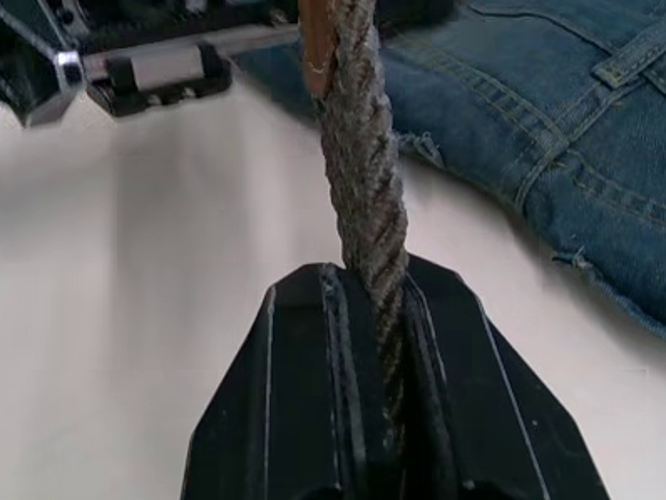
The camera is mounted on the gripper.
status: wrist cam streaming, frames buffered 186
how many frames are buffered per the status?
186 frames
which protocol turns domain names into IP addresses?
DNS
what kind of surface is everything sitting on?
a smooth, whitish surface
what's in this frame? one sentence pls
Black gripper jaws are holding a grey-brown braided strip over a pale surface, with blue denim at the upper right and some dark hardware at the upper left.
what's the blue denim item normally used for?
It's normally worn as clothing.
Can you tell how far the braided belt located at (362, 178) is from the camera, in centimeters? Digits only.
8.1
